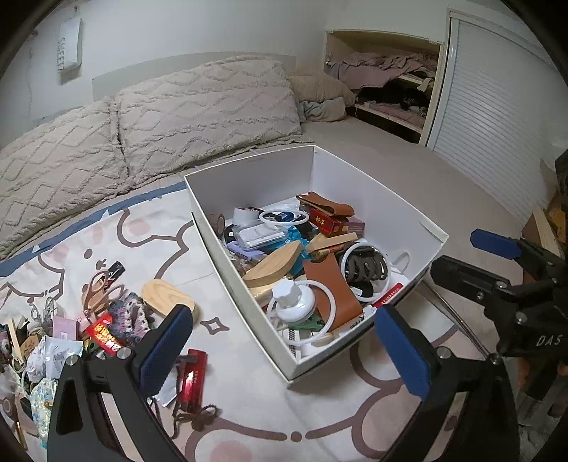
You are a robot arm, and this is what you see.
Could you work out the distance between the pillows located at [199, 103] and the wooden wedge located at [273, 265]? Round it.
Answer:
Best guess: 25 inches.
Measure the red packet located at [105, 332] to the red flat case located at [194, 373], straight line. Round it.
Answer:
Around 5 inches.
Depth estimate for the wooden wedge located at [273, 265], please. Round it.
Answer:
Estimated at 10 inches.
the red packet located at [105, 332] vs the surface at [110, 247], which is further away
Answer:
I'd go with the surface at [110, 247].
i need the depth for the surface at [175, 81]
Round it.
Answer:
I'd say 20 inches.
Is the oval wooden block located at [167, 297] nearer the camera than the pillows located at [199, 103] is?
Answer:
yes
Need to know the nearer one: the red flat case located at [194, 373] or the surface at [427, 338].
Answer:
the red flat case located at [194, 373]
